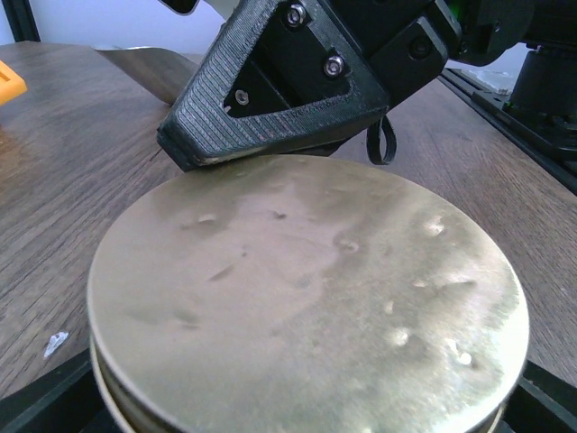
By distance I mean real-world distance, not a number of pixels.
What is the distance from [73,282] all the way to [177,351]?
0.124 m

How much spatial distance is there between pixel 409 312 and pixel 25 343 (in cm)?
13.5

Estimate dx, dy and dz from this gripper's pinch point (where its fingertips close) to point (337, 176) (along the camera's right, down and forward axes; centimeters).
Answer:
(1.2, -4.6, 0.1)

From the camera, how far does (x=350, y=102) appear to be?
118 millimetres

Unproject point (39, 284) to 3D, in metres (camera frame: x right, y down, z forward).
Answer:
(-0.107, 0.027, 0.148)

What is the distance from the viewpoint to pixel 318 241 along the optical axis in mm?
75

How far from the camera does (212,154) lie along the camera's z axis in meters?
0.093

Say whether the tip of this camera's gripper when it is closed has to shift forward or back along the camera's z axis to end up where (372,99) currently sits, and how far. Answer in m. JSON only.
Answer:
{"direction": "forward", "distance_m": 0.028}

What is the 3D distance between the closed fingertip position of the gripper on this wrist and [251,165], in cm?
5.2

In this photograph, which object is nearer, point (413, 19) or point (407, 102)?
point (413, 19)

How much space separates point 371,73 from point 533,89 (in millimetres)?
317

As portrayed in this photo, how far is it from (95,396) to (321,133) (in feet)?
0.295

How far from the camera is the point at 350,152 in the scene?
0.978 ft

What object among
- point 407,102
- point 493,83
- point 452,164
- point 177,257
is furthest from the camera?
point 493,83

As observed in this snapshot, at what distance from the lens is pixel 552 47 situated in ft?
1.072

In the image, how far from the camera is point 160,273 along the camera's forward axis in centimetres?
6.6

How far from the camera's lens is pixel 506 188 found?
0.248 metres

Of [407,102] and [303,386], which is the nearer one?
[303,386]

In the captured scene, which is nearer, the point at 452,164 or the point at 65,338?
the point at 65,338

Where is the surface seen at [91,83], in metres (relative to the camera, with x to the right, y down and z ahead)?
(-0.239, -0.162, 0.415)

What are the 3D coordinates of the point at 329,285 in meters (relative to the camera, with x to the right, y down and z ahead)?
(0.007, 0.012, 0.065)

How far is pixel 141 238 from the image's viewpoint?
0.074 meters

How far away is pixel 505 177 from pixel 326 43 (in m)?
0.210

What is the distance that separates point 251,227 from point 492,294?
4.9 cm

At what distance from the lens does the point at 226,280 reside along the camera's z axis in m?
0.065

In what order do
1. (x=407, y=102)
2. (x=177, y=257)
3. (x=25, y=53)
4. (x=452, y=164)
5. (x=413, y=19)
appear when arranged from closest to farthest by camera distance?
(x=177, y=257) < (x=413, y=19) < (x=452, y=164) < (x=407, y=102) < (x=25, y=53)

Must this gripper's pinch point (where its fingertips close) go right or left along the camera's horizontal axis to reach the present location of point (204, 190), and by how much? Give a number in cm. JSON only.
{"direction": "left", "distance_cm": 2.3}
